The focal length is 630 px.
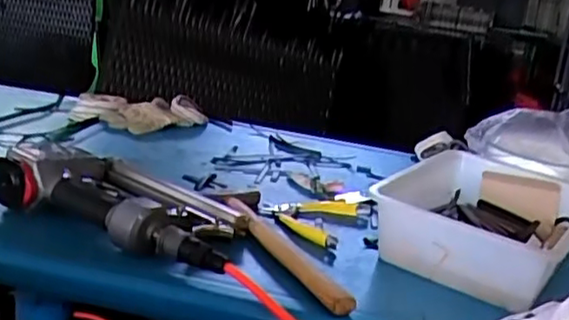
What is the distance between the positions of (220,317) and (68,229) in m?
0.208

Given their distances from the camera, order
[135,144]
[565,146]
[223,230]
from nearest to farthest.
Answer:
[223,230]
[565,146]
[135,144]

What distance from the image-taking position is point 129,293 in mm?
601

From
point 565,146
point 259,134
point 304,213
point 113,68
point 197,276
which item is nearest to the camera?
point 197,276

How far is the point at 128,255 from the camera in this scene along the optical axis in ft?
2.068

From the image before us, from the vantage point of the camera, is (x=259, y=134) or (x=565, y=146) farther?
(x=259, y=134)

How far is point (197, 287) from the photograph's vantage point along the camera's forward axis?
0.598 m

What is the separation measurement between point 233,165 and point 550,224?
17.87 inches

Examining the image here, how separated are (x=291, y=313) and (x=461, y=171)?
0.393 m

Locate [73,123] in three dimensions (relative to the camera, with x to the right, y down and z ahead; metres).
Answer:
(-0.368, -0.065, 1.121)

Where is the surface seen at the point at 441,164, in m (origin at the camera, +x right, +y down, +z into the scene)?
(0.213, 0.007, 0.851)

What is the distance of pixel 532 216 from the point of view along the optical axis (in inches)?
31.57

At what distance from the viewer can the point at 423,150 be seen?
42.50 inches

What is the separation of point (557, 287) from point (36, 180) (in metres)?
0.626

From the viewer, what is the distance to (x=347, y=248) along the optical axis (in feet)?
2.361

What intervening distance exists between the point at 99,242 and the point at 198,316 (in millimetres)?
146

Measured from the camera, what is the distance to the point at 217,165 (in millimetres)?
954

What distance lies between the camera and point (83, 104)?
1.148 m

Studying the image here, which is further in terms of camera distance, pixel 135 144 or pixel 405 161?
pixel 405 161

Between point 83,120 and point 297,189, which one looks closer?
point 297,189

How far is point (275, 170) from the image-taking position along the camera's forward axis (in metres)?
0.959

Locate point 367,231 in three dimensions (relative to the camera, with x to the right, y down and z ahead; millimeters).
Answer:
(100, 87, 769)

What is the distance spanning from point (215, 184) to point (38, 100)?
23.05 inches
